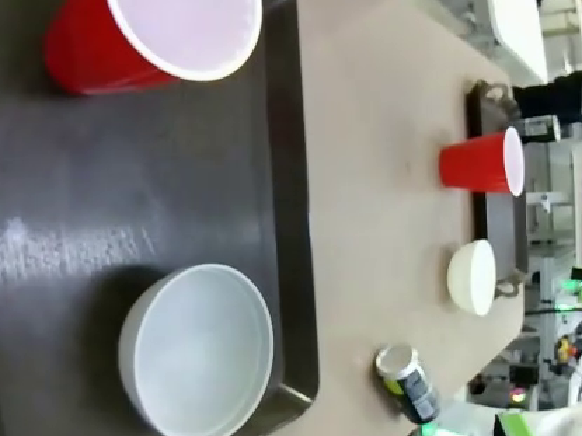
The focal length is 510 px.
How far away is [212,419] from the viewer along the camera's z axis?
316 millimetres

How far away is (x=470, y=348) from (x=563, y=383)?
199.9cm

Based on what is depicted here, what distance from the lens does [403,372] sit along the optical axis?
0.53m

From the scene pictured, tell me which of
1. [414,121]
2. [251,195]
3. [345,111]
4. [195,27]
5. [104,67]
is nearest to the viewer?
[104,67]

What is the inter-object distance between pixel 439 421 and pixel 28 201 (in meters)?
0.97

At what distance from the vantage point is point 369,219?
1.854 ft

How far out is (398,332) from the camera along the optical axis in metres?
0.61

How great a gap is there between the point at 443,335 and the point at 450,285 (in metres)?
0.08

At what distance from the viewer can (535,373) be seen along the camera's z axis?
2.48m

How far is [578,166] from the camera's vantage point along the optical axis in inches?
85.74

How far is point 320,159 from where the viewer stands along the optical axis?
1.628 ft

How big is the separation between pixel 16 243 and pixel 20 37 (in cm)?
12.1

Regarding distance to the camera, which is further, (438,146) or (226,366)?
(438,146)

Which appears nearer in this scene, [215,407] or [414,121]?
[215,407]

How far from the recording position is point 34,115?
0.891 ft

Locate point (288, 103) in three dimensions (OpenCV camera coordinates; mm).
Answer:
(-3, -99, 432)

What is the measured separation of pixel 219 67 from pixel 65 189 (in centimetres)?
12.6

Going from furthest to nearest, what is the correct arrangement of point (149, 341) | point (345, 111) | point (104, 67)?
point (345, 111) > point (149, 341) > point (104, 67)

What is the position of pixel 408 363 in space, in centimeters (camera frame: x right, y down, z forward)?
(12.9, 16.1, 53.5)

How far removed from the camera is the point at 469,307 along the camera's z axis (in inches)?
27.23

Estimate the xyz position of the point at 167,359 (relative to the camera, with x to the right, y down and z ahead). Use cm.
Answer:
(-8.5, 9.5, 33.0)

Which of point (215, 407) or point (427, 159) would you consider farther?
point (427, 159)

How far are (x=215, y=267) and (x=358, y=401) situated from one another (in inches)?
11.98
